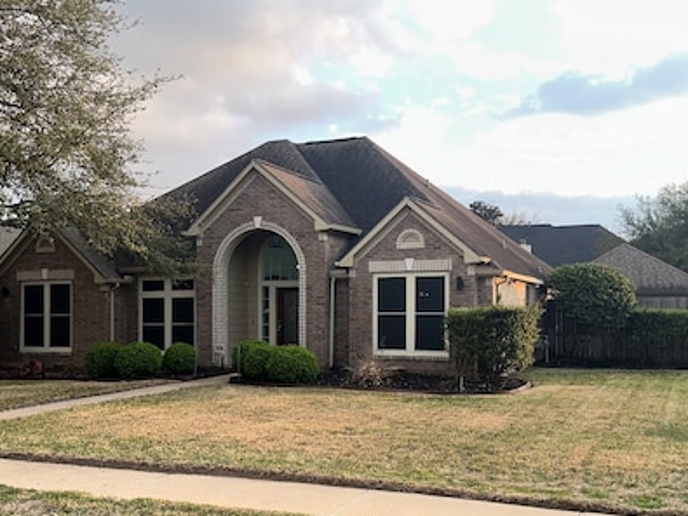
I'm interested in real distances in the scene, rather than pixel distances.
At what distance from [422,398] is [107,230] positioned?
8.24 m

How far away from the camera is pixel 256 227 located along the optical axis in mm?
20259

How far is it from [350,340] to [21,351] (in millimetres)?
10610

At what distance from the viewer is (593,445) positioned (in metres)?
9.60

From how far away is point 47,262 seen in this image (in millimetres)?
22643

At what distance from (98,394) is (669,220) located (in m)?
37.8

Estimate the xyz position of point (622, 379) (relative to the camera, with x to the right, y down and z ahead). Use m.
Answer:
(7.07, 3.07, 18.92)

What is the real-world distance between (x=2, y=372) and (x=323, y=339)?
31.1 ft

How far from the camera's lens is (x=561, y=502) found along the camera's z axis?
672 cm

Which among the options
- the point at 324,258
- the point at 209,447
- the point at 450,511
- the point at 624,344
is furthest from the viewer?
the point at 624,344

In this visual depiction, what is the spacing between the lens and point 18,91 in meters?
16.6

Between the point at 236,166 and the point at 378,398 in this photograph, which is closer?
the point at 378,398

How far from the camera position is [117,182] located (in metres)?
18.0

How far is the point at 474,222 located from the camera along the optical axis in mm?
24867

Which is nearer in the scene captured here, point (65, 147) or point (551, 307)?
point (65, 147)

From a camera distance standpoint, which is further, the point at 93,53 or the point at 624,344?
the point at 624,344

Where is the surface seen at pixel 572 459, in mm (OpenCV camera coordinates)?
(2678, 2360, 8716)

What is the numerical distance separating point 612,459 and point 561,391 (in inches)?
297

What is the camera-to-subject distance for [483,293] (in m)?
18.2

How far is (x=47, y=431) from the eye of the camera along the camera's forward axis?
11.0 meters

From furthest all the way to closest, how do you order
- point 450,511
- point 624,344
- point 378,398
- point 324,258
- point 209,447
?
1. point 624,344
2. point 324,258
3. point 378,398
4. point 209,447
5. point 450,511

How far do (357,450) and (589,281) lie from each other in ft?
51.4

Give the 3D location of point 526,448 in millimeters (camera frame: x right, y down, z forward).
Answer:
(2306, 2404, 9391)
